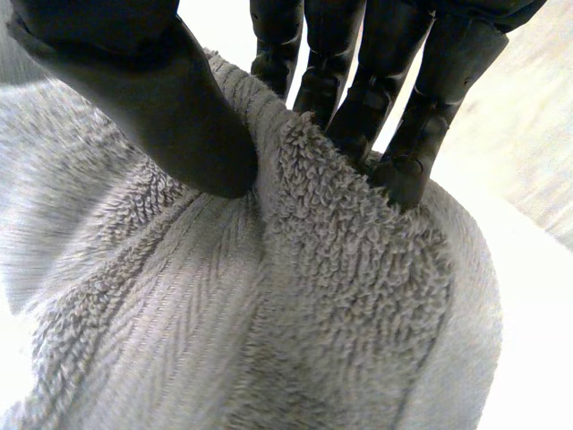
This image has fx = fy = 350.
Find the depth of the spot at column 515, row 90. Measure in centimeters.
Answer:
53.7
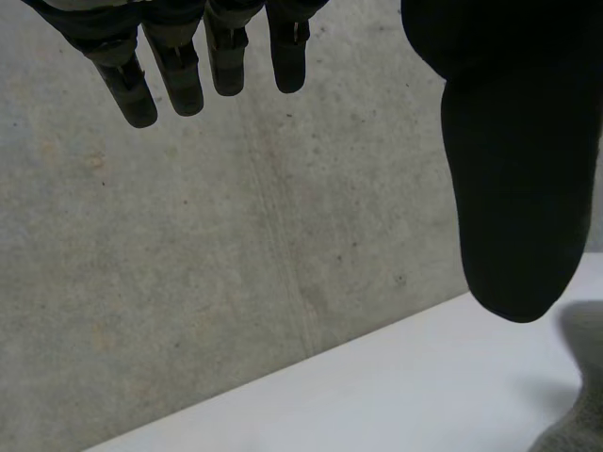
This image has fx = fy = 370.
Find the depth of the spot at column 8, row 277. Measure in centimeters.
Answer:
51.7
